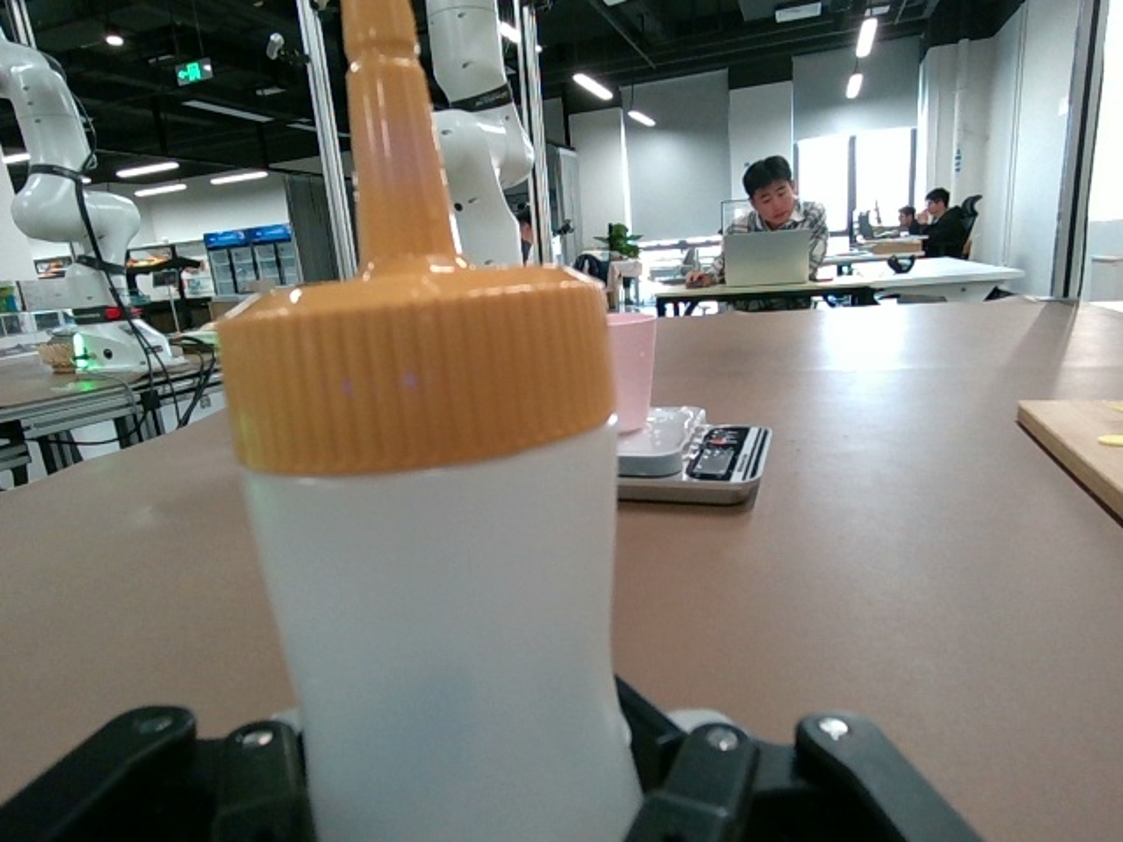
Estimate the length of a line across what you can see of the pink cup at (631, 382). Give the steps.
Actual span ≈ 8.6 cm
Edges: (631, 313), (631, 430)
Apparent span = 430 - 313 = 117 px
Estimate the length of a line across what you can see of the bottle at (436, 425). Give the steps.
Actual span ≈ 4.3 cm
Edges: (235, 446), (610, 408)
Apparent span = √((610 - 235)² + (446 - 408)²) = 377 px
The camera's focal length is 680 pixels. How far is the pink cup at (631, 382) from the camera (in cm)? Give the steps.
Distance from the camera = focal length × actual span / apparent span = 680 × 8.6 / 117 = 50.0 cm
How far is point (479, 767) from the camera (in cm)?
8.0
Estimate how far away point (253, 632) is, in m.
0.339
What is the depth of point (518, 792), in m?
0.082
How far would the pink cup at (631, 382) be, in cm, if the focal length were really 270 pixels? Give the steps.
Distance from the camera = focal length × actual span / apparent span = 270 × 8.6 / 117 = 19.8 cm
